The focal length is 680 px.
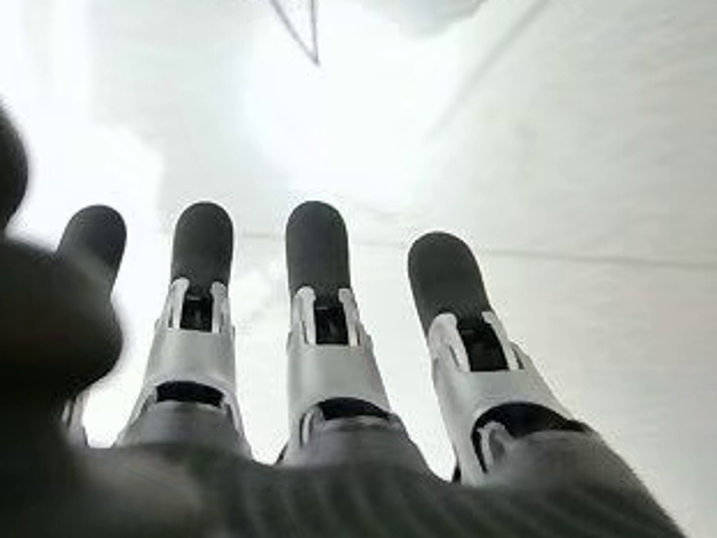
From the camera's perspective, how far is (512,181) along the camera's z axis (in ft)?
1.839

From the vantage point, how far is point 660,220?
0.575 m

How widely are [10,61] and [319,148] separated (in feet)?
0.864

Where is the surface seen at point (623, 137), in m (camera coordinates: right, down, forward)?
(0.189, -0.099, 0.554)

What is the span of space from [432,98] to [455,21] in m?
0.058

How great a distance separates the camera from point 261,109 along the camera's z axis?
544 millimetres

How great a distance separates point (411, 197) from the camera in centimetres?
57.0

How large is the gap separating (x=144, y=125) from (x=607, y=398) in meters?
0.427

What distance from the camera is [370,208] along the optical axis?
57.0cm

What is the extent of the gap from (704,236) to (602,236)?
0.243 feet

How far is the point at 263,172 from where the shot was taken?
555mm

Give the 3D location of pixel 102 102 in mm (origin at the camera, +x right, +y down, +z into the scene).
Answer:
(-205, -136, 520)

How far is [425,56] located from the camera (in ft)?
1.773

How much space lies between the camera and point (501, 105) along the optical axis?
0.548m

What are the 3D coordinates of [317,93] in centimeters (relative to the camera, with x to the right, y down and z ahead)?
(-3.2, -14.1, 54.4)

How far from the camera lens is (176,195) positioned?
54.6cm
